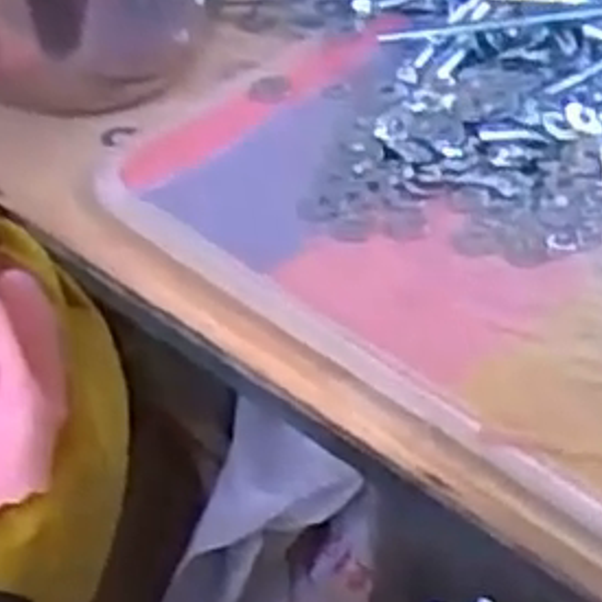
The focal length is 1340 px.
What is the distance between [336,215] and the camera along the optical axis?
0.612m

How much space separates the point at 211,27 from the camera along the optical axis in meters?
0.730

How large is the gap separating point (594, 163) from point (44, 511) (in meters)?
0.307

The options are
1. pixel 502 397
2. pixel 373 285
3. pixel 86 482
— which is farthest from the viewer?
pixel 86 482

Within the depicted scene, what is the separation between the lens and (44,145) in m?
0.673

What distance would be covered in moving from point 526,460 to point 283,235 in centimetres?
16.7

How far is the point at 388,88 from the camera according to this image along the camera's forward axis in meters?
0.677

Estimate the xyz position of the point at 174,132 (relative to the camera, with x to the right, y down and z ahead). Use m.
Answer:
(-0.063, -0.083, 0.674)

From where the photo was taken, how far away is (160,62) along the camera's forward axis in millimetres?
692

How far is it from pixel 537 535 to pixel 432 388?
74 millimetres

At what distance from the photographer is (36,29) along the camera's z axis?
666 millimetres

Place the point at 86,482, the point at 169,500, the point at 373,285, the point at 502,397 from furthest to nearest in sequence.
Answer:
the point at 169,500 > the point at 86,482 > the point at 373,285 > the point at 502,397

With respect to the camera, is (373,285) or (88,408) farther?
(88,408)

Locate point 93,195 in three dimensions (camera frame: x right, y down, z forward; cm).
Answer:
(-9.5, -4.8, 62.6)

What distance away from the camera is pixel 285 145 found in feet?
2.132

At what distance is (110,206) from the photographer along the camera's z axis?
2.029 ft

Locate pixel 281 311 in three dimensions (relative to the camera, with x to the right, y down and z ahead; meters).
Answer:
(-0.008, 0.005, 0.567)

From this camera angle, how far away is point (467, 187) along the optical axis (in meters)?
0.618

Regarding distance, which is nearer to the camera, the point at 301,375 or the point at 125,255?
the point at 301,375

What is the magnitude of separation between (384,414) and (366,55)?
0.811 ft

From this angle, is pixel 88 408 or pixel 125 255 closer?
pixel 125 255

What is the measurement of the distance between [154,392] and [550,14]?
298mm

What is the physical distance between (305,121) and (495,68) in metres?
0.101
